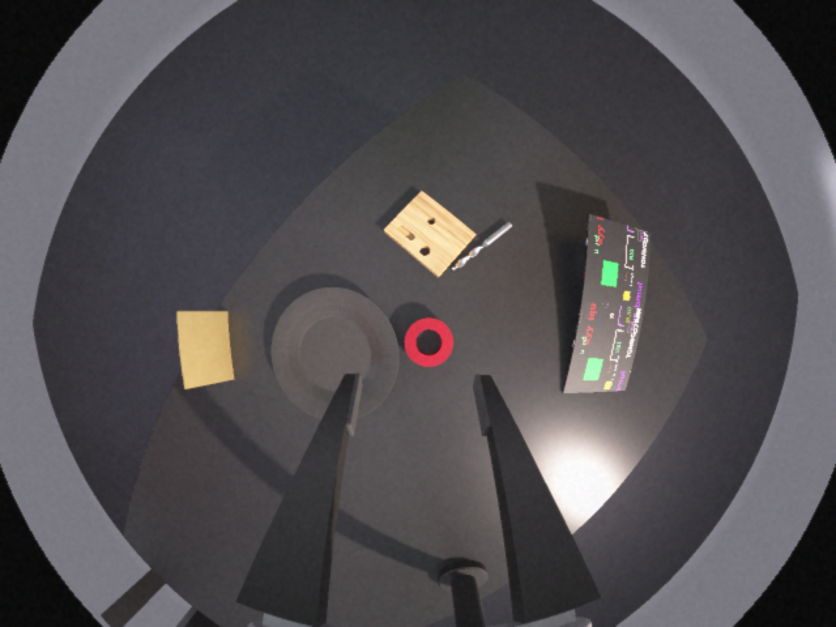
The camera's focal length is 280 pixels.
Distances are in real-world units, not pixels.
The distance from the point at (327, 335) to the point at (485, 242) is 9 inches.
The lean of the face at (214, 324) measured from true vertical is 19°.
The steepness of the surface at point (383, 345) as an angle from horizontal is 23°.
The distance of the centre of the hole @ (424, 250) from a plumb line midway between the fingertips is 5 inches.
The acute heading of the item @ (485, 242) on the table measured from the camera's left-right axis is 39°.
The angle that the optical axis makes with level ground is 88°.
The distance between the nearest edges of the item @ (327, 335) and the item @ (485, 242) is 4 inches.
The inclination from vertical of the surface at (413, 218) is 90°.
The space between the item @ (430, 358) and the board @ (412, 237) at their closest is 2 inches.
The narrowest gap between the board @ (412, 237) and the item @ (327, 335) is 3 inches.
